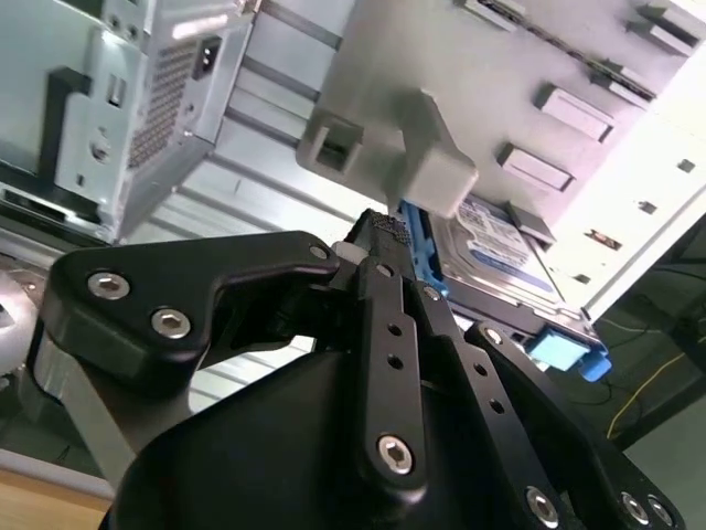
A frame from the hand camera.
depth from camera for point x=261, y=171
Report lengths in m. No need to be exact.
About 0.36 m
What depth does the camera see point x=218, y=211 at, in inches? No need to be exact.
About 15 in
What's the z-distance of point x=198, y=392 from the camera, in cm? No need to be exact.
About 50 cm
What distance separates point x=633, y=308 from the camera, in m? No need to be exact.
About 1.41 m
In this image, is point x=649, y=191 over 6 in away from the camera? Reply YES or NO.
YES
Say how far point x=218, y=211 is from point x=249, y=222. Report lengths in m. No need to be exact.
About 0.03 m
